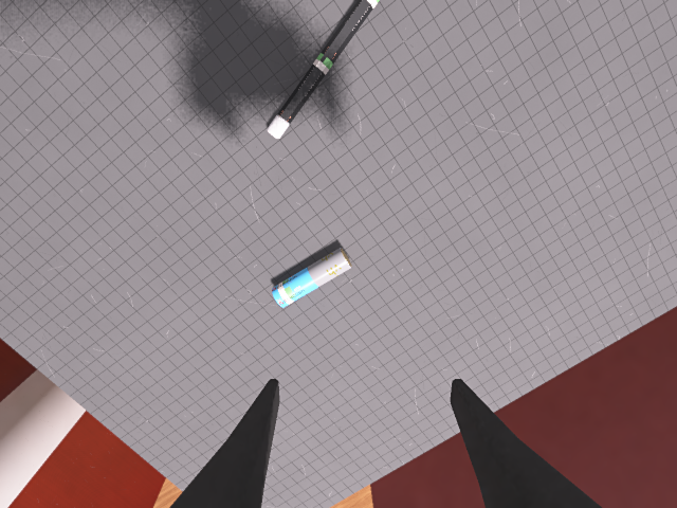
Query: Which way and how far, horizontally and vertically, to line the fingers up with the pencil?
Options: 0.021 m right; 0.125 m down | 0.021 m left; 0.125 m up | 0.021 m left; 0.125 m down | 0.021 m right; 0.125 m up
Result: 0.021 m left; 0.125 m up
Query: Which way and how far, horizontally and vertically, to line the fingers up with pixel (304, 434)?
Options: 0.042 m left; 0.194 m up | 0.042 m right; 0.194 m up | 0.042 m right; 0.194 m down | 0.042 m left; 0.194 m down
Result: 0.042 m left; 0.194 m down
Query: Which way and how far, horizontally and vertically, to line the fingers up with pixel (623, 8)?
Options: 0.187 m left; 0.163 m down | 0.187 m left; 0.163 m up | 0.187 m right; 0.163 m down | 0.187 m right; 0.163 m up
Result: 0.187 m right; 0.163 m up
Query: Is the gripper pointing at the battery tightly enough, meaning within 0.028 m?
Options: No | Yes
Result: No
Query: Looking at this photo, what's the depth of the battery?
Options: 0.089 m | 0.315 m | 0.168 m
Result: 0.315 m
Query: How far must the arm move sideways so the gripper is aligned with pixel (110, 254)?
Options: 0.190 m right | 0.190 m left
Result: 0.190 m left
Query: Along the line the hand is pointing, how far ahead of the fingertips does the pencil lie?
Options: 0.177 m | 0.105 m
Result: 0.177 m
